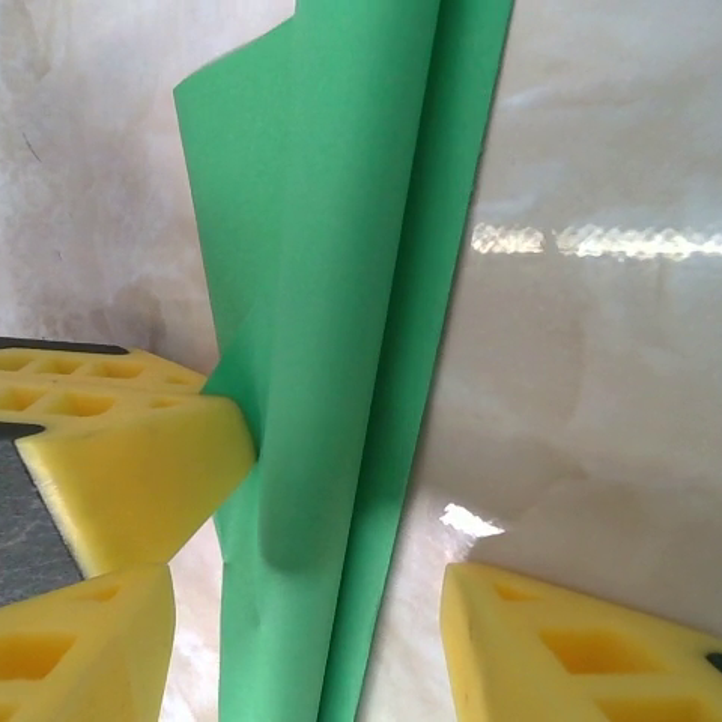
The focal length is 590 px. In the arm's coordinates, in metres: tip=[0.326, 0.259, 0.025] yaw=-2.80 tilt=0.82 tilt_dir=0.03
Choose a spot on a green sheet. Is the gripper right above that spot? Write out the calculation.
Green sheet: at (337, 196)
Spot straight below the gripper: (347, 569)
Offset right in the picture ≈ 0.002 m
Offset up in the picture ≈ 0.060 m
Picture right, in the arm's axes = (cos(yaw), sin(yaw)) = (cos(-2.80), sin(-2.80)) = (-0.942, -0.335)
Picture up, in the arm's axes = (-sin(yaw), cos(yaw)) = (0.335, -0.942)
Move = offset right × picture right + offset up × picture up = 0.002 × (-0.942, -0.335) + 0.060 × (0.335, -0.942) = (0.018, -0.057) m
Target = tip + move = (0.326, 0.259) + (0.018, -0.057) = (0.344, 0.202) m
Length of the move = √(0.018² + (-0.057)²) = 0.060 m
Lined up (within 0.02 m)? 0.060 ≥ 0.02, so no
